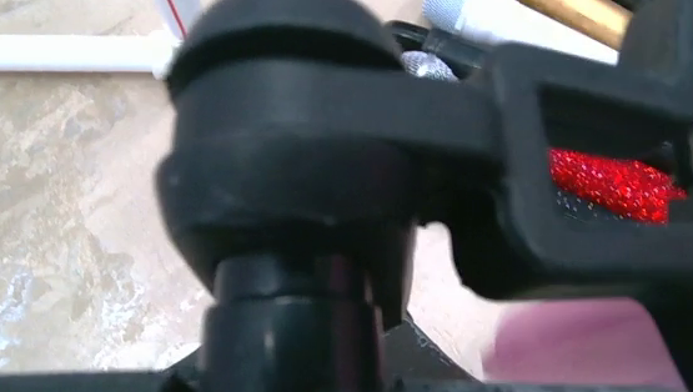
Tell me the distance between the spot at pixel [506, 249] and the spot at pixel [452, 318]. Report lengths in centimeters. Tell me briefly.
Around 29.6 centimeters, point to point.

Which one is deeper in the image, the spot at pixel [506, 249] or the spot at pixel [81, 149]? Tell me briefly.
The spot at pixel [81, 149], by depth.

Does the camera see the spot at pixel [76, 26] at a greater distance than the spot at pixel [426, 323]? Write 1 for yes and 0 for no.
1

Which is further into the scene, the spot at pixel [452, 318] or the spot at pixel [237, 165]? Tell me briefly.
The spot at pixel [452, 318] is the farther one.

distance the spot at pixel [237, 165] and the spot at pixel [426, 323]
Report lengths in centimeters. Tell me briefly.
30.8 centimeters or so.

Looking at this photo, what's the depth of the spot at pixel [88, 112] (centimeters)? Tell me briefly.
About 38.3 centimeters.

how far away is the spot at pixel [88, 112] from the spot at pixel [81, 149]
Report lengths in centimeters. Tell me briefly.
I'd say 2.8 centimeters.

